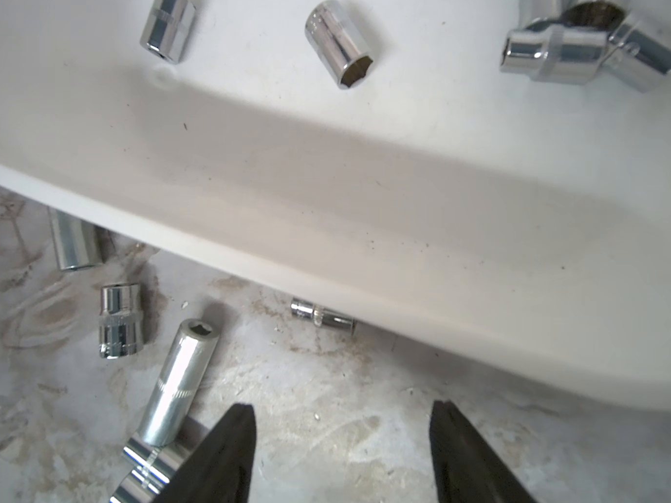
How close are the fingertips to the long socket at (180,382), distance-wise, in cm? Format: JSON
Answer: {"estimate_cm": 8.2}
